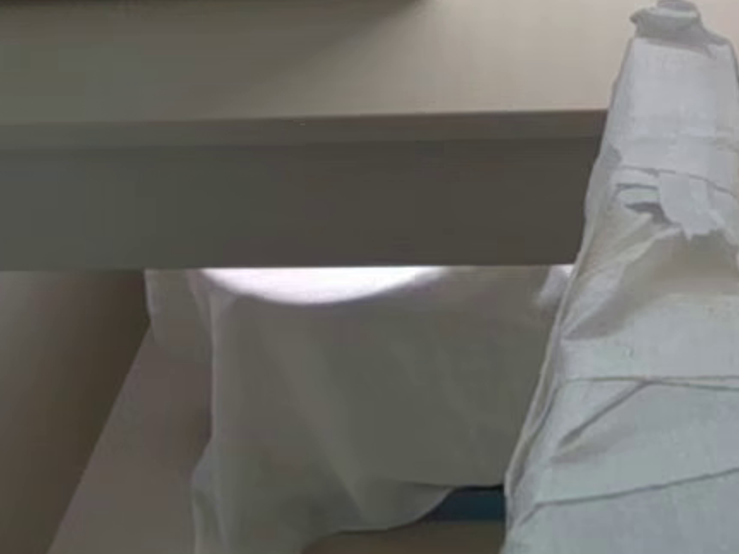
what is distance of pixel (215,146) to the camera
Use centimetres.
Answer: 48.9 cm.
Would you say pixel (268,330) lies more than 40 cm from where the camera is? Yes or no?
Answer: Yes.
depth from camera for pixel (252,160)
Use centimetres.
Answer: 49.0 cm.
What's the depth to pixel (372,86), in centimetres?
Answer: 47.2 cm.
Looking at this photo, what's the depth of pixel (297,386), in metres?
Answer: 0.807 m.
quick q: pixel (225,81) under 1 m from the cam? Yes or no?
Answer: Yes.
